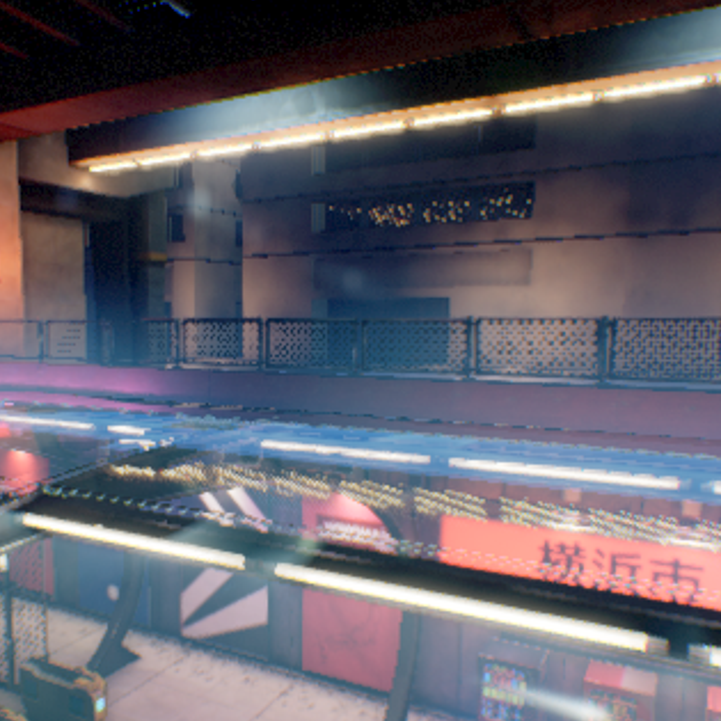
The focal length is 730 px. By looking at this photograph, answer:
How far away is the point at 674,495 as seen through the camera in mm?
7189

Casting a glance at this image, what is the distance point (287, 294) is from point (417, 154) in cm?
974

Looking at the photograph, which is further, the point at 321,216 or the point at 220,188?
the point at 220,188

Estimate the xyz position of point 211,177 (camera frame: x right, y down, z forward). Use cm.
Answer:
(-914, -1084, 4344)

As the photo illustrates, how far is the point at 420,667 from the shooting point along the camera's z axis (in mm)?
15761

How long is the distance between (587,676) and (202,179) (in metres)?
35.9

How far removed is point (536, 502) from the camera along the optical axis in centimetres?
1460

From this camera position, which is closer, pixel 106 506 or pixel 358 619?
pixel 106 506

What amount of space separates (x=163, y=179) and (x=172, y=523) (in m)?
27.3

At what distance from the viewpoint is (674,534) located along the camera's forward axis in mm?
13744

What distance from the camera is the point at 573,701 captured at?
14545mm

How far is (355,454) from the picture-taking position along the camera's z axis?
823cm

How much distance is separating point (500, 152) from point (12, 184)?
74.5 feet

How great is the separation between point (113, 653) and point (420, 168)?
27.4 metres

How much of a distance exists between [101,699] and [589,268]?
1081 inches

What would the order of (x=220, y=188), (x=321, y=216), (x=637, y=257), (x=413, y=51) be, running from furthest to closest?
(x=220, y=188)
(x=321, y=216)
(x=637, y=257)
(x=413, y=51)

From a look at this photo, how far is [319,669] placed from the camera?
16585 mm

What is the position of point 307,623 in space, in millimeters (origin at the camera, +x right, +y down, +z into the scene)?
(-1307, 6122, 16650)

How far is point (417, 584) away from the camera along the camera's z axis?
14.5ft

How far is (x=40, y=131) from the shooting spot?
2066 centimetres

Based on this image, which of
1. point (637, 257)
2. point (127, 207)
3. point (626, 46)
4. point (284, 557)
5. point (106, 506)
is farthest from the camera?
point (637, 257)

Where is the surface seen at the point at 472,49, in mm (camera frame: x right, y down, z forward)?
(2137, -6315, 15797)

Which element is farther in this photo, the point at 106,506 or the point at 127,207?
the point at 127,207
